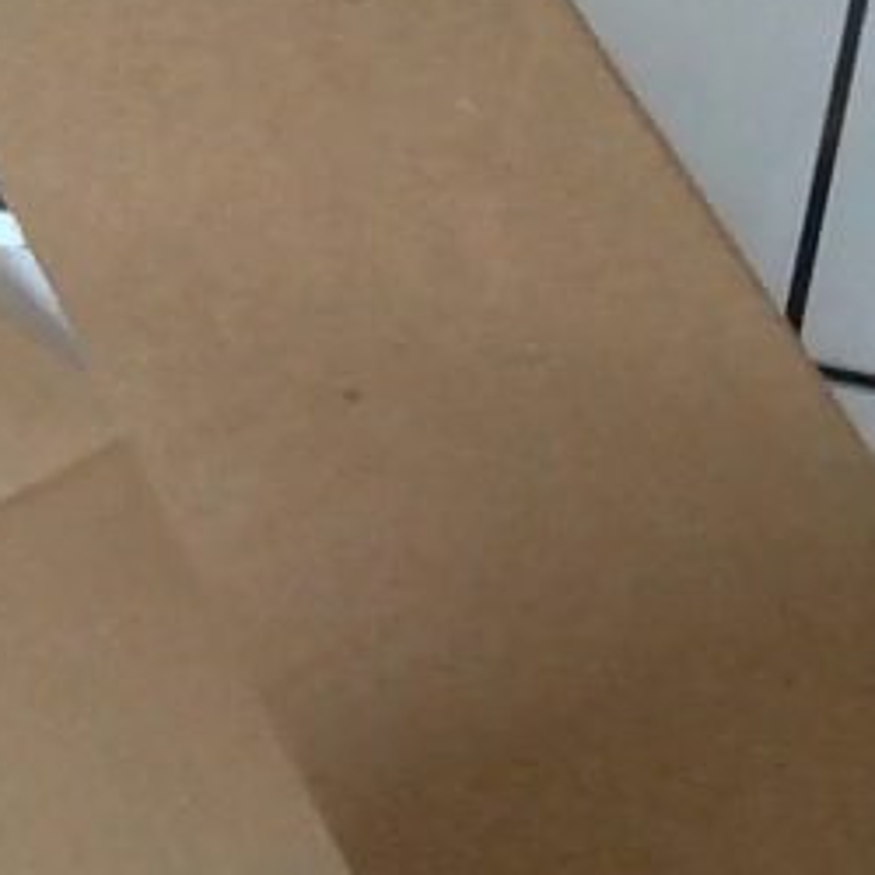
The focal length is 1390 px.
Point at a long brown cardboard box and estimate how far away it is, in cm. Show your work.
Pixel: (687, 778)
Opposite edges: (320, 802), (855, 444)
Size in pixels = √((855 - 320)² + (802 - 444)²) = 644 px
Actual size ≈ 4.8 cm
Distance from the camera = focal length · actual size / size in pixels = 1390 · 4.8 / 644 = 10.4 cm
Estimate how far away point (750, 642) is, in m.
0.101
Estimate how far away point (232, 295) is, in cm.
10.8
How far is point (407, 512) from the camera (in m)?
0.105
